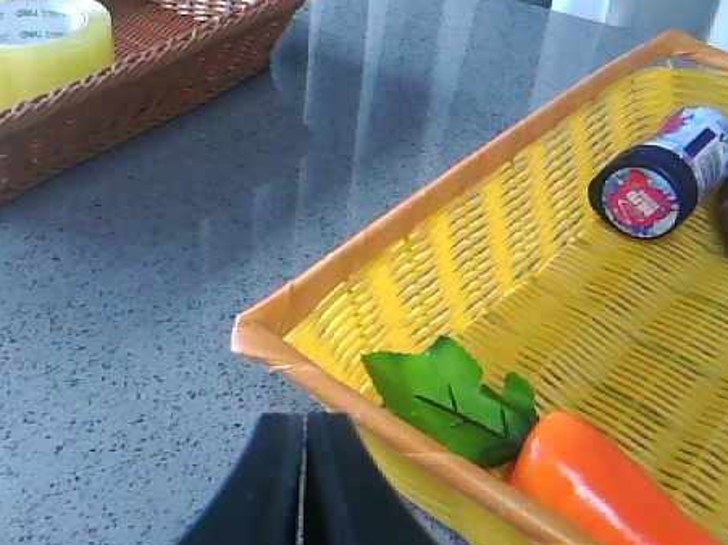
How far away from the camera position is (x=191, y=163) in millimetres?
493

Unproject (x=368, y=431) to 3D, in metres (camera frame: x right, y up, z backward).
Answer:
(0.001, -0.048, -0.242)

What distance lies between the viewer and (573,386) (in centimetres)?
35.9

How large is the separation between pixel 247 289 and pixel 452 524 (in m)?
0.17

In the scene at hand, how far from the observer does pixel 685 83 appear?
0.51m

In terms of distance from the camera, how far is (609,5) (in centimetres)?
72.1

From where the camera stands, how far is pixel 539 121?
1.339 ft

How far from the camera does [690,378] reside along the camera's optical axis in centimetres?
37.1

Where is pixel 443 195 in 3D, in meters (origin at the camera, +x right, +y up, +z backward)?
(0.034, 0.033, -0.347)

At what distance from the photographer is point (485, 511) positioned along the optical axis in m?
0.23

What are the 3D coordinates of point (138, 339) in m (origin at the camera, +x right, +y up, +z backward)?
(-0.107, -0.032, -0.371)

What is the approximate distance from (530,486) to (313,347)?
0.284 feet

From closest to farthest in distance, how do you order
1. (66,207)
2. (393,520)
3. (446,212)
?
(393,520), (446,212), (66,207)

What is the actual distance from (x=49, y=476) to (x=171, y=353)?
80 millimetres

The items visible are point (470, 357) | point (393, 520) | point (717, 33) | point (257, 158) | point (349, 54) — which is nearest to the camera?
point (393, 520)

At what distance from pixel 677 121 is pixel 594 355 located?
161 mm

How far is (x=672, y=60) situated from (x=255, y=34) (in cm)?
26.9

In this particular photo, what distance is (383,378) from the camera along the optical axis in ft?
0.90

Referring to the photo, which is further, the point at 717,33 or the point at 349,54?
the point at 717,33

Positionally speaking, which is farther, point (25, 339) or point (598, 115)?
point (598, 115)

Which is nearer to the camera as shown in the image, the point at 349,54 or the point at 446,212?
the point at 446,212

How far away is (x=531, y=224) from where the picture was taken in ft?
1.34

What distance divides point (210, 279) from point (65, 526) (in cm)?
15.2
